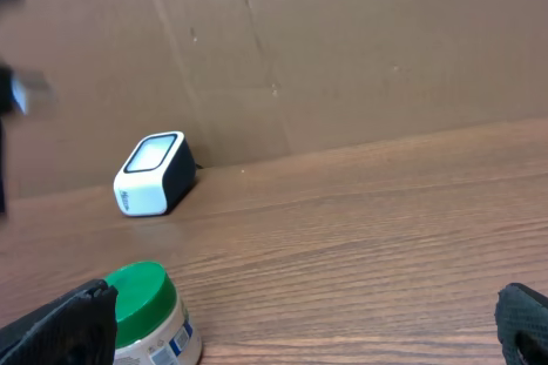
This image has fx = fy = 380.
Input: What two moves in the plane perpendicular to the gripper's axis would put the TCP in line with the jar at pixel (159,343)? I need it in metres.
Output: 0.115 to the left / 0.164 down
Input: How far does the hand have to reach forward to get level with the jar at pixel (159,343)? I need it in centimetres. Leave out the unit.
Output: 12.3
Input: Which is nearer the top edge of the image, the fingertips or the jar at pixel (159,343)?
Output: the fingertips
